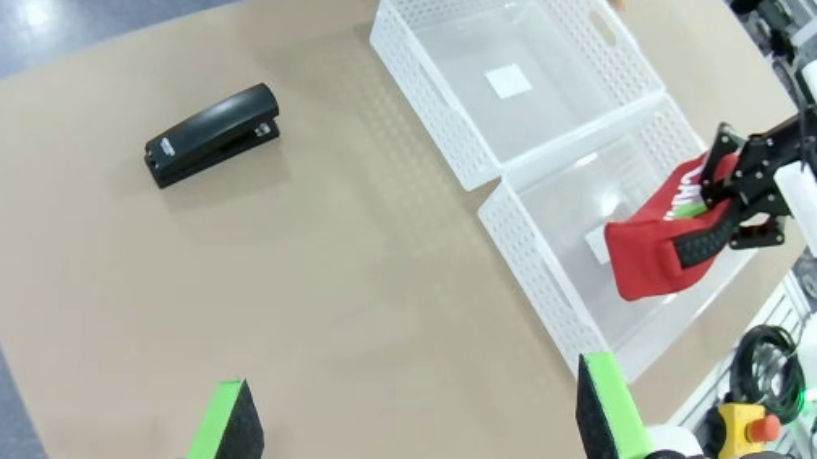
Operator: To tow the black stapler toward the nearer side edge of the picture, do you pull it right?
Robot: No
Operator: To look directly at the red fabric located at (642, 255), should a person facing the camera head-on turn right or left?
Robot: Left
